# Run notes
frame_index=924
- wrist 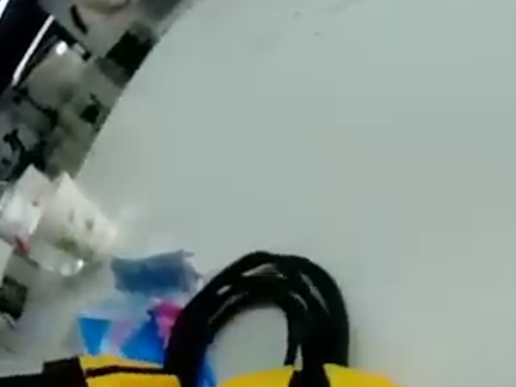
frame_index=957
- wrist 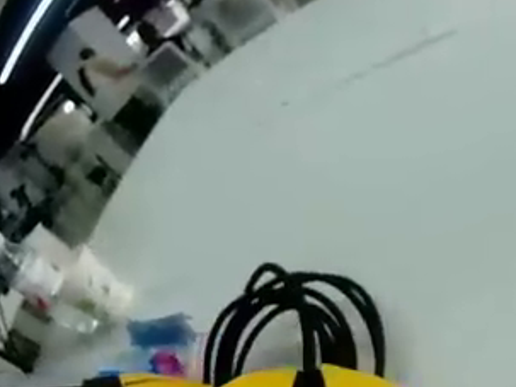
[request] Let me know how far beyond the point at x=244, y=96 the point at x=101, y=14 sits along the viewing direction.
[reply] approx. 297.0 cm
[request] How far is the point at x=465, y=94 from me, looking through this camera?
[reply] approx. 24.8 cm
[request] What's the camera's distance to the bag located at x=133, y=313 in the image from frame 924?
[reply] approx. 20.6 cm
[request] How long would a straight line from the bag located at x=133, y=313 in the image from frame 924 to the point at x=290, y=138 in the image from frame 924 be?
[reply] approx. 15.7 cm
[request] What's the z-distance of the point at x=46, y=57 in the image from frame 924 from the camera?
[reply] approx. 371.4 cm
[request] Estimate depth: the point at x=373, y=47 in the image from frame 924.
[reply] approx. 25.3 cm
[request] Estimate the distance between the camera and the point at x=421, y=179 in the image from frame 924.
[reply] approx. 16.2 cm
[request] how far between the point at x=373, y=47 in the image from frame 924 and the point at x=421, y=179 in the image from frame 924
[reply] approx. 14.2 cm
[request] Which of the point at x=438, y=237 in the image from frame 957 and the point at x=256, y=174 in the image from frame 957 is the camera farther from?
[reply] the point at x=256, y=174 in the image from frame 957
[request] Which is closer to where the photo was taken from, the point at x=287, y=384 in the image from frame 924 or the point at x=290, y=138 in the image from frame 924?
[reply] the point at x=287, y=384 in the image from frame 924
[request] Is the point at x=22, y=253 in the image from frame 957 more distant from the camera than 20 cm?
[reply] yes
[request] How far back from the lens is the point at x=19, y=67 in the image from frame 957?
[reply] approx. 380.4 cm
